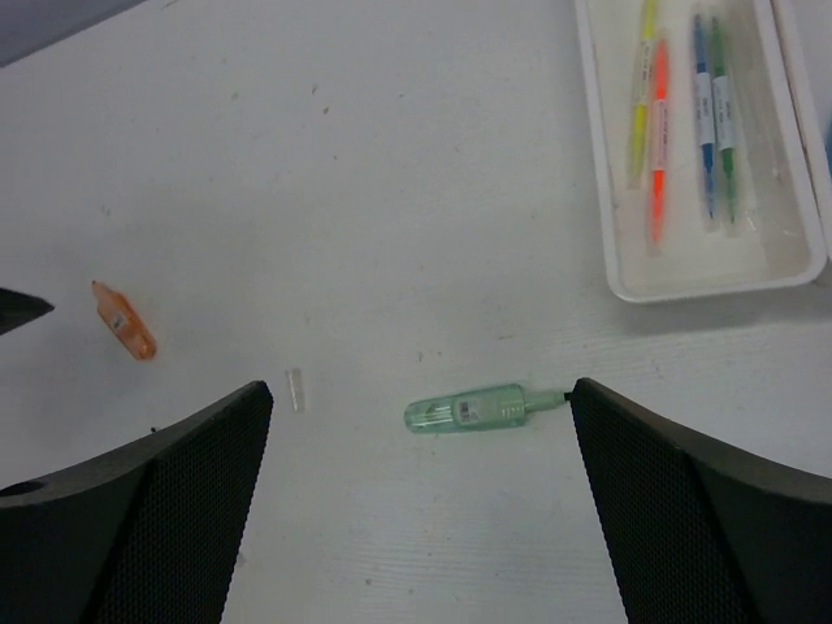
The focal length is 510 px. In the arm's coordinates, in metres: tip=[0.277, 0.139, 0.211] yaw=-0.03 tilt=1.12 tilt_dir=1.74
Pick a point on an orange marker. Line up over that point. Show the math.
Orange marker: pixel (659, 116)
Spot straight below the gripper: (542, 405)
Offset right in the image ≈ 0.085 m
Offset up in the image ≈ 0.184 m
Image right, in the arm's axes = (cos(yaw), sin(yaw)) = (cos(-0.03), sin(-0.03)) = (1.000, -0.030)
Image up, in the arm's axes = (-sin(yaw), cos(yaw)) = (0.030, 1.000)
Move = offset right × image right + offset up × image up = 0.085 × (1.000, -0.030) + 0.184 × (0.030, 1.000) = (0.091, 0.181) m
New position = tip + move = (0.277, 0.139) + (0.091, 0.181) = (0.368, 0.320) m
Distance to move = √(0.091² + 0.181²) = 0.203 m
Lined up to begin with (within 0.02 m)? 0.203 ≥ 0.02, so no
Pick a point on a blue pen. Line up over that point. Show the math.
Blue pen: pixel (703, 91)
Spot straight below the gripper: (542, 405)
Offset right in the image ≈ 0.111 m
Offset up in the image ≈ 0.192 m
Image right, in the arm's axes = (cos(yaw), sin(yaw)) = (cos(-0.03), sin(-0.03)) = (1.000, -0.030)
Image up, in the arm's axes = (-sin(yaw), cos(yaw)) = (0.030, 1.000)
Move = offset right × image right + offset up × image up = 0.111 × (1.000, -0.030) + 0.192 × (0.030, 1.000) = (0.117, 0.189) m
New position = tip + move = (0.277, 0.139) + (0.117, 0.189) = (0.394, 0.328) m
Distance to move = √(0.117² + 0.189²) = 0.222 m
Lined up to begin with (within 0.02 m)? 0.222 ≥ 0.02, so no
